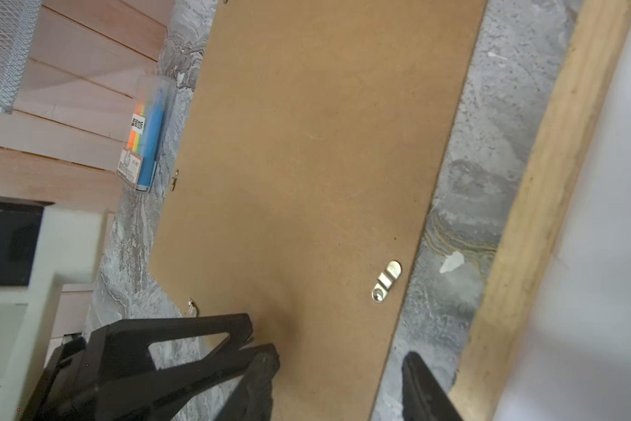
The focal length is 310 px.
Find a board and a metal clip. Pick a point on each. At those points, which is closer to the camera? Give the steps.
Board: pixel (346, 25), depth ≈ 21.3 cm
Metal clip: pixel (392, 273), depth ≈ 16.0 cm
Depths: 16.0 < 21.3
Closer to the camera: metal clip
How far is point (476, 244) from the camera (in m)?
0.139
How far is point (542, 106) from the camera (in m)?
0.131
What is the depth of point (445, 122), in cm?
15.6
